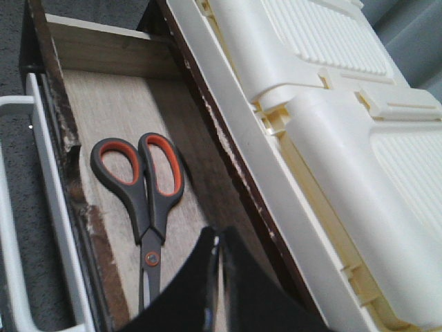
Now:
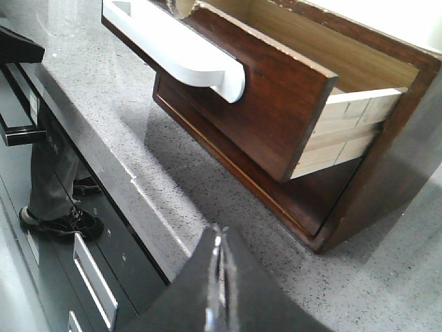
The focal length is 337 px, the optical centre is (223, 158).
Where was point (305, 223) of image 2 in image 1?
out of view
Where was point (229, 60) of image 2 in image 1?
out of view
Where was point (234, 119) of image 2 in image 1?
out of view
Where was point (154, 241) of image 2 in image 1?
out of view
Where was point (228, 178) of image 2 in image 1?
hidden
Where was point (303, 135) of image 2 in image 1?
out of view
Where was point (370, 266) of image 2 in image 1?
out of view
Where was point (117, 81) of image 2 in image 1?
hidden
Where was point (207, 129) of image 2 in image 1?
hidden
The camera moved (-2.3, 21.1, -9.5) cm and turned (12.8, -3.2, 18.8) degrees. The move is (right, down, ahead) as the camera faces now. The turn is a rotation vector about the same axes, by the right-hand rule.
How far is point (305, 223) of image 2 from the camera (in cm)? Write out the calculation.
Same point in image 1: out of view, so can't triangulate
Depth by eye ≈ 34.8 cm
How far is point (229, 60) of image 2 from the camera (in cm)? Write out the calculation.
Same point in image 1: out of view, so can't triangulate
Depth by eye ≈ 23.7 cm
